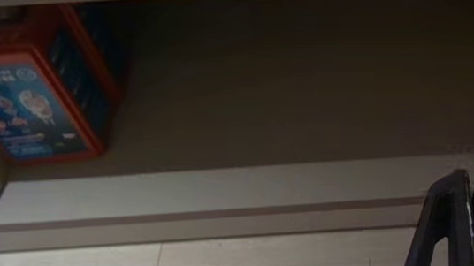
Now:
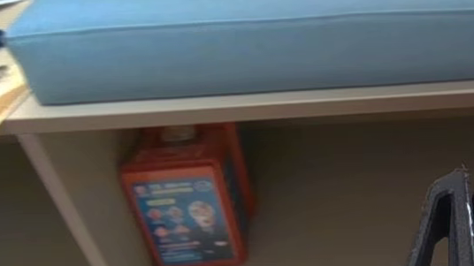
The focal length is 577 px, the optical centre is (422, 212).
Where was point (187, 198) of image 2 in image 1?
[13, 87]
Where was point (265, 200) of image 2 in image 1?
[135, 82]
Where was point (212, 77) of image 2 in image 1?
out of view
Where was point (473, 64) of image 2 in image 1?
out of view
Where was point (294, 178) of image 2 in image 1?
[170, 56]
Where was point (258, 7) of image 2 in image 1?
out of view
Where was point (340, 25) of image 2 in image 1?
out of view
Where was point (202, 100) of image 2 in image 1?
out of view
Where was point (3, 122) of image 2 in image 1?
out of view
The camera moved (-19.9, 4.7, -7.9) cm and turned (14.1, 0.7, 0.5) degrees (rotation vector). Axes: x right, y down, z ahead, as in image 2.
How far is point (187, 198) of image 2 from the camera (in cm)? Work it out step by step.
Match in image 1: (13, 87)
Lens distortion: too large to triangulate
Depth by eye ≈ 81.6 cm
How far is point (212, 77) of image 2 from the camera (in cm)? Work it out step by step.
Match in image 1: out of view, so can't triangulate
Depth by eye ≈ 60.4 cm
